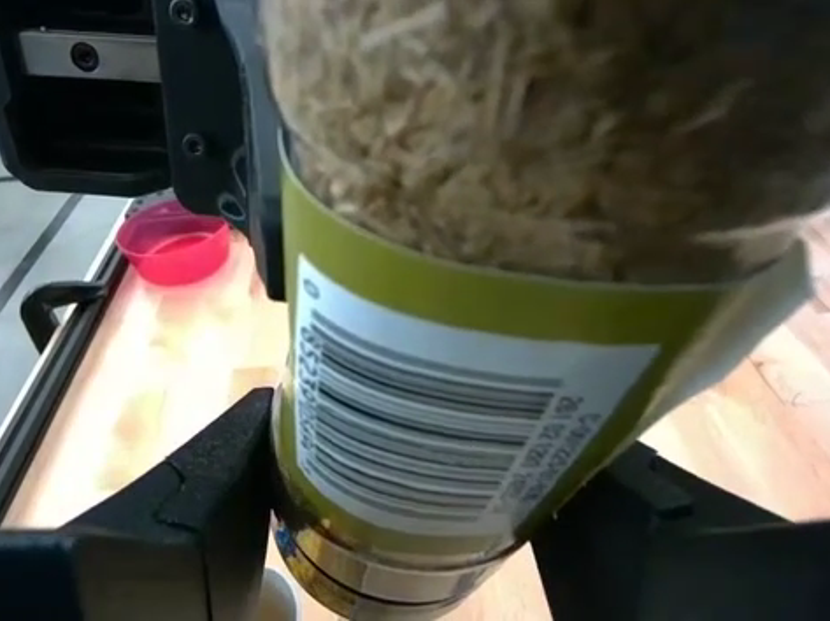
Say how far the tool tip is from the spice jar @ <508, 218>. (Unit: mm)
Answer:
The separation between the fingertips and the spice jar @ <508, 218> measures 71 mm.
